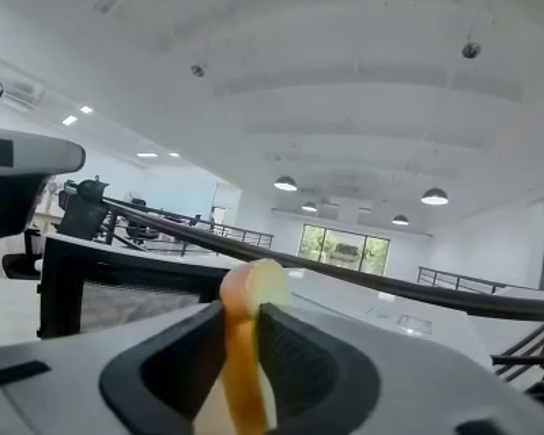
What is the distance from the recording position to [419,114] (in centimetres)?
310.1

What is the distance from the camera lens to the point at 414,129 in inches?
139.16

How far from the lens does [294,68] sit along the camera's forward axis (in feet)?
9.388

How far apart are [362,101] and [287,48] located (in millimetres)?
1616

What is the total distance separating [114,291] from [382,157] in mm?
5477

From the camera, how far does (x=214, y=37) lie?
7.521ft

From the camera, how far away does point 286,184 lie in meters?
4.510

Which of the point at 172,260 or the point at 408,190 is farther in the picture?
the point at 408,190

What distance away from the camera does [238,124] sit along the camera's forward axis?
483.3 cm

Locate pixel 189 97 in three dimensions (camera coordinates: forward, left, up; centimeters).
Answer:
(368.0, 168.1, 255.2)

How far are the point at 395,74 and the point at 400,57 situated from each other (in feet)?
1.087

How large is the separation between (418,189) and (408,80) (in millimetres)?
3850

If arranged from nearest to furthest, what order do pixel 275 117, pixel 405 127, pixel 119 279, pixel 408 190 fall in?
pixel 119 279
pixel 405 127
pixel 275 117
pixel 408 190

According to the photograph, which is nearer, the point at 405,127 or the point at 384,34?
the point at 384,34

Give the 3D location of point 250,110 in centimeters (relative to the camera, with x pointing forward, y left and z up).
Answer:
(417.2, 41.9, 235.9)

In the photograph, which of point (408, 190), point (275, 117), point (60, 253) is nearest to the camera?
point (60, 253)

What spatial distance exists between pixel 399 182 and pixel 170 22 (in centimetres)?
635.8

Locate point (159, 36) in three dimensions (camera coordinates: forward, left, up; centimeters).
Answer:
(214.4, 161.0, 276.8)

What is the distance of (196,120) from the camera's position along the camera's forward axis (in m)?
4.207

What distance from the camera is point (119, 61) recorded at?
2325 millimetres

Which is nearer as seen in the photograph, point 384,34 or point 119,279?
point 119,279

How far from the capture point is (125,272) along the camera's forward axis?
27.8cm

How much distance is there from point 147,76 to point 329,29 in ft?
10.443
